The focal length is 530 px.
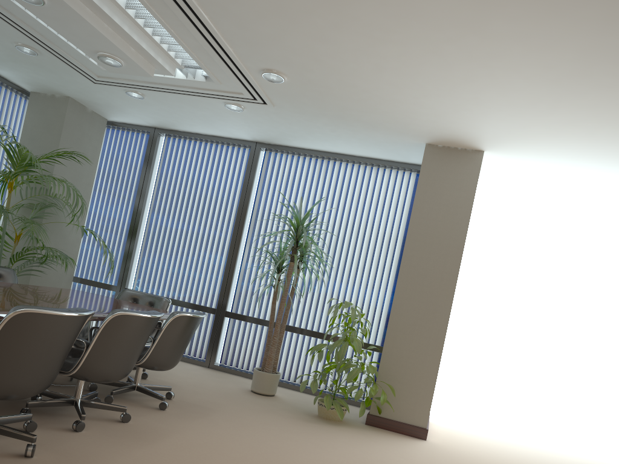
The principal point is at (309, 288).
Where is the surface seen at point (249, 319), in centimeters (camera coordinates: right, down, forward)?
(-78, 40, 691)

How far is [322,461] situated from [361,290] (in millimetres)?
3012

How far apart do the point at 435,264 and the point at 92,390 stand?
11.5 feet

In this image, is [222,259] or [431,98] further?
[222,259]

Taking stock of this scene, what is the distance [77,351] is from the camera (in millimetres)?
4106

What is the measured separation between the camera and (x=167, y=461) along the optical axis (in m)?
3.36

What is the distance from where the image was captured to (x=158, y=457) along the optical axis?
134 inches

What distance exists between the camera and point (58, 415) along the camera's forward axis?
3807 millimetres

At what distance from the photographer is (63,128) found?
6.75 meters

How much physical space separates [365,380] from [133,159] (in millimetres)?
4688

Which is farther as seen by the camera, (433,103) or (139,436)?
(433,103)

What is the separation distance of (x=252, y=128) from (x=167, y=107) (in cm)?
103

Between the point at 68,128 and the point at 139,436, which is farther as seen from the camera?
the point at 68,128

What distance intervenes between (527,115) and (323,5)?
2021mm

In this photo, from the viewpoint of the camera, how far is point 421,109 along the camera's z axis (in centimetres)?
477

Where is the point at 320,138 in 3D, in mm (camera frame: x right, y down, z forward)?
(131, -1767, 6250)

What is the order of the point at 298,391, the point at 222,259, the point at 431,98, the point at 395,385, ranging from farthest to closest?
the point at 222,259 → the point at 298,391 → the point at 395,385 → the point at 431,98

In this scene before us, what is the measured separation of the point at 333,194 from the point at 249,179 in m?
1.13

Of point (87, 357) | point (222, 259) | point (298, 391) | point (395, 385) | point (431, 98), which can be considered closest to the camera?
point (87, 357)

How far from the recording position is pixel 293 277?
22.7 feet

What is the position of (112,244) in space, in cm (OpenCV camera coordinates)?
(-281, -63, 760)

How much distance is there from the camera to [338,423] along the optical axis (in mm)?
5412

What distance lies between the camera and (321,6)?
3.42 m
